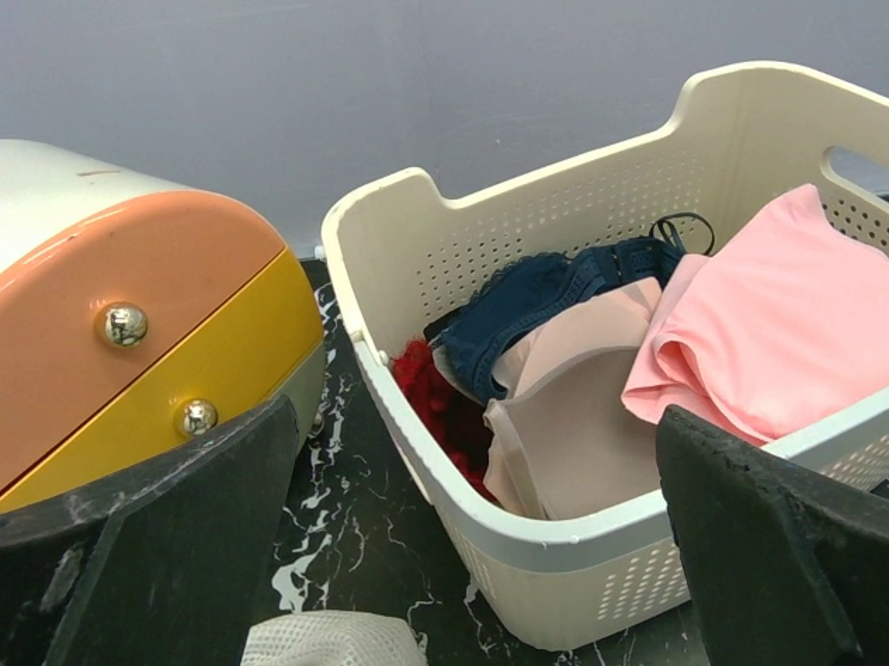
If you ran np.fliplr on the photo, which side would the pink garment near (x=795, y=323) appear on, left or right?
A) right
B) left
B) left
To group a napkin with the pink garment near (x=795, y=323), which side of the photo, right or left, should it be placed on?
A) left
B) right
B) right
